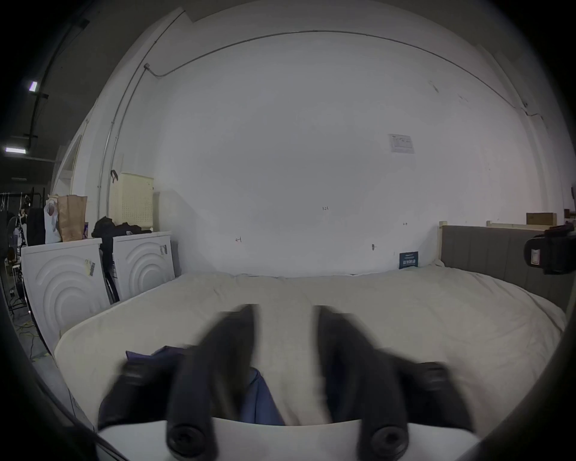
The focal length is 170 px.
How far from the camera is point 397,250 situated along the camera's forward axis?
1.09 meters

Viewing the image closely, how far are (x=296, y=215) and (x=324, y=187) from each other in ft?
0.91

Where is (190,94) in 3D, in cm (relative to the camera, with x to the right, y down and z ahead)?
(-105.1, -147.0, 124.8)

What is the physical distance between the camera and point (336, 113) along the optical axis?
1094 millimetres

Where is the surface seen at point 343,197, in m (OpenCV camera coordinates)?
(0.383, -0.238, 1.127)

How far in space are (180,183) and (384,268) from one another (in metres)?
1.82

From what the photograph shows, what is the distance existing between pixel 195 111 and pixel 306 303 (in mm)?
1870

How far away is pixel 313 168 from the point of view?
3.752 ft

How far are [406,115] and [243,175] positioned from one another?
148.4cm

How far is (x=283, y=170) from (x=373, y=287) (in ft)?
3.13

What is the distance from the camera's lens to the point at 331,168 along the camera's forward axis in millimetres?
1127

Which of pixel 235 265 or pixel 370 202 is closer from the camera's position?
pixel 370 202

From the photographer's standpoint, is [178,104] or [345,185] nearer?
[345,185]

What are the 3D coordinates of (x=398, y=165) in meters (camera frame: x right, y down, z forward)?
(0.830, -0.496, 1.057)

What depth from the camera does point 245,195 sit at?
3.993ft

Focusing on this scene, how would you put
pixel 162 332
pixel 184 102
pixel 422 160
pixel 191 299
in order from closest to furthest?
pixel 162 332 < pixel 191 299 < pixel 422 160 < pixel 184 102

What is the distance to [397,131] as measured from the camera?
1036 millimetres

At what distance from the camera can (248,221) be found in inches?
48.13

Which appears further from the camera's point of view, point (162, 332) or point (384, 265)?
point (384, 265)

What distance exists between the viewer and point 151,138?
134.6 centimetres

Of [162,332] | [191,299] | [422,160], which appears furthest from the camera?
[422,160]

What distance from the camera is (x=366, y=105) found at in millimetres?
1054

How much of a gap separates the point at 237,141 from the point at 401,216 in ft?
4.54
